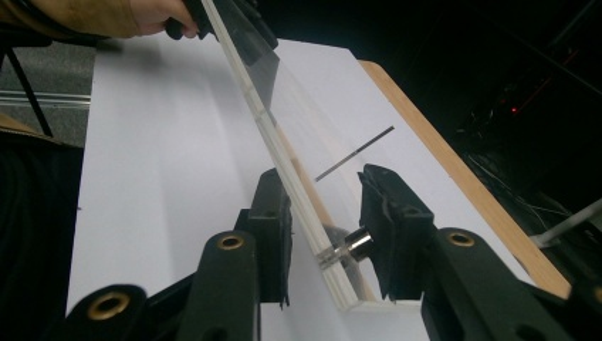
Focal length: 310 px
Query: Quick one: depth of pixel <243, 249>, in centimetres?
Result: Looks like 6.5 cm.
Query: As seen in the photo, which lies farther from the camera: pixel <166, 175> or pixel <533, 181>?
Result: Pixel <533, 181> is the farther one.
Query: Which one is closer to the lens, pixel <446, 169> or pixel <430, 44>, in this image?
Result: Pixel <446, 169>.
Query: If I drew a straight line from pixel <243, 249> to pixel <446, 169>, how long would it be, in centimetres?
Result: That's roughly 54.1 cm.
Query: the depth at pixel <545, 243>, in centimetres?
Result: 149.0 cm or so.
Query: Would you say pixel <111, 169> lies more than 17 cm from where the camera is?
Result: yes
